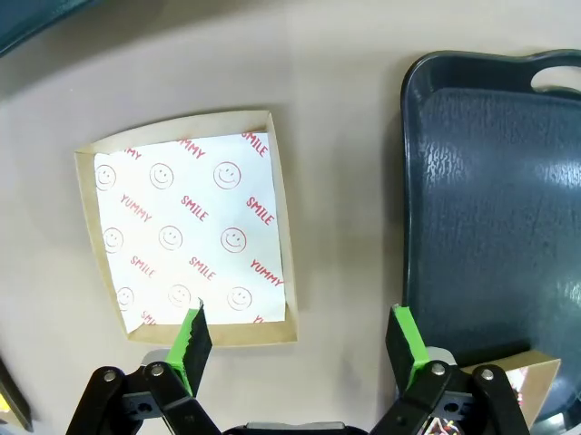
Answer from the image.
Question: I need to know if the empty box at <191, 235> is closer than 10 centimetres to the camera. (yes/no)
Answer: No

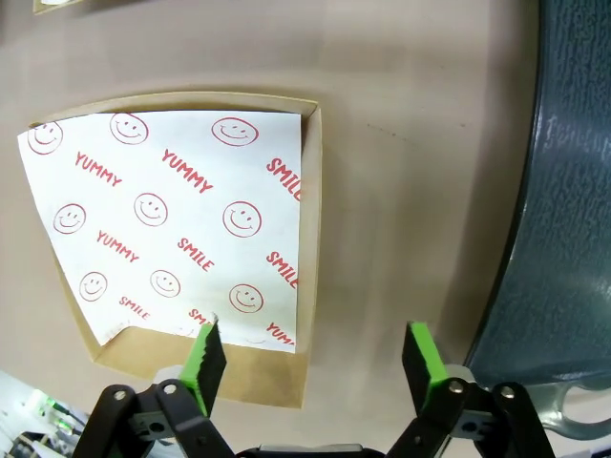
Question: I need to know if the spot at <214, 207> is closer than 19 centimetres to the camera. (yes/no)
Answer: Yes

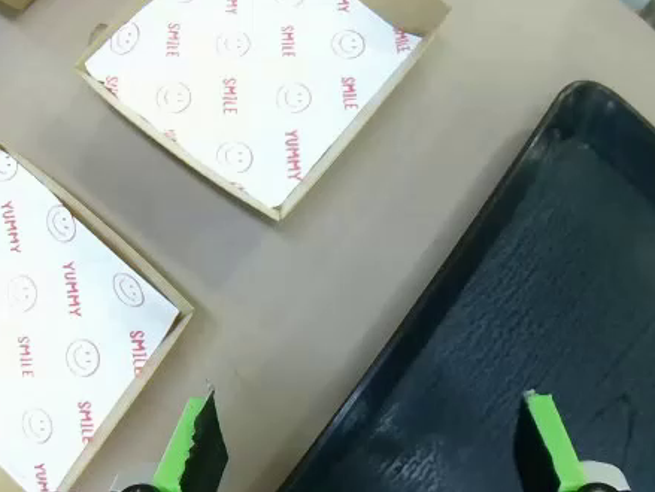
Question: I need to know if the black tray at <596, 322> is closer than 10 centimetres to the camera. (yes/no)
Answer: No

